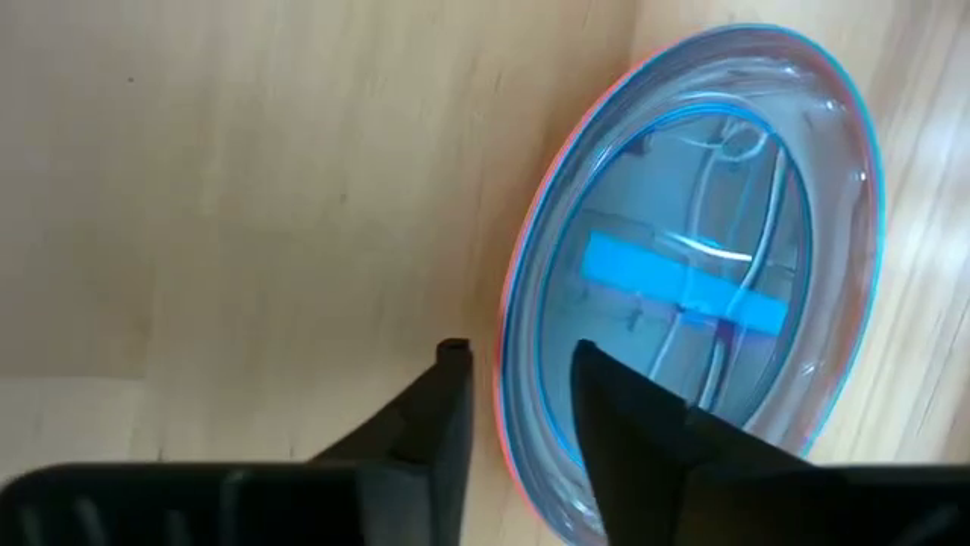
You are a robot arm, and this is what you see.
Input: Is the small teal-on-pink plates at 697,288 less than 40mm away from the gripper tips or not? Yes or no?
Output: No
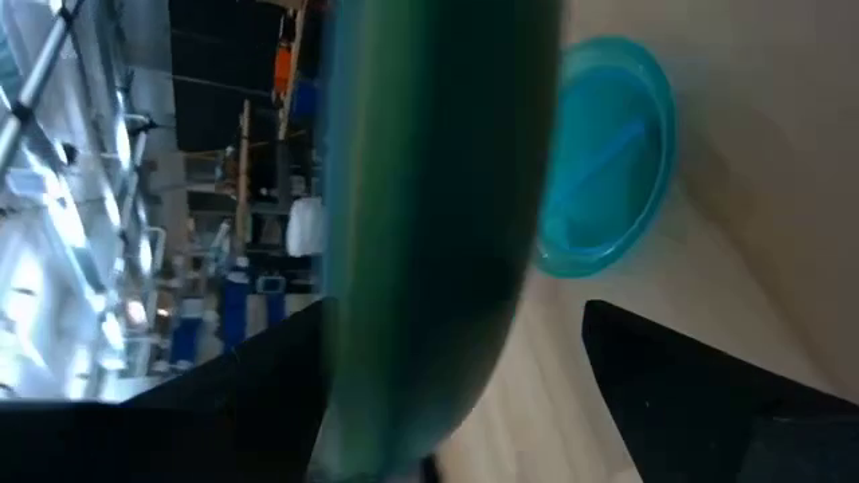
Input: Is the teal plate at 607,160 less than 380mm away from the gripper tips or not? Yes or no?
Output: Yes
